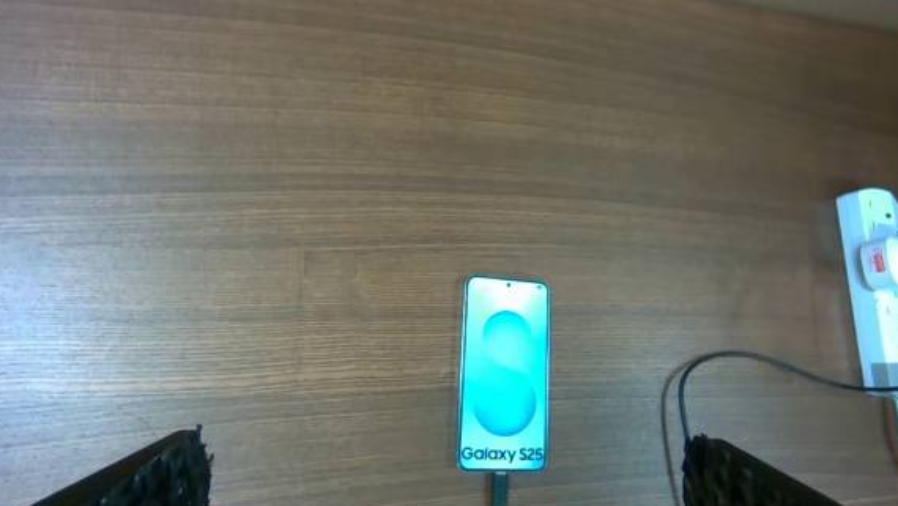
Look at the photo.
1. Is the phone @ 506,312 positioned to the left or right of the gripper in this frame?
Right.
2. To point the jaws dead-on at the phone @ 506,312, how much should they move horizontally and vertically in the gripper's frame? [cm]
Right by 3.9 cm, then down by 12.8 cm.
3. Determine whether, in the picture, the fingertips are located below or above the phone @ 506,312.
Below.
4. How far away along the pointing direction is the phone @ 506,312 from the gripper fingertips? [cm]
28.0 cm.
